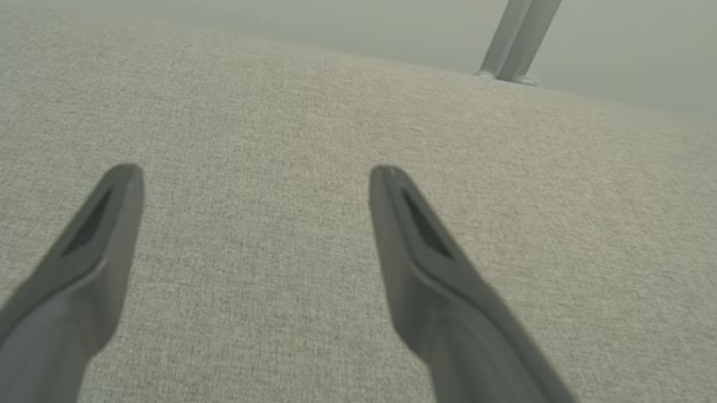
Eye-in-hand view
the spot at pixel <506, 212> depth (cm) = 33
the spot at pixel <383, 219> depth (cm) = 10
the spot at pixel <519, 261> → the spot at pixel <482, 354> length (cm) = 24
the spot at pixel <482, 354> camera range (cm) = 7
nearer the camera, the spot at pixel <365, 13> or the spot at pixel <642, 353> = spot at pixel <642, 353>
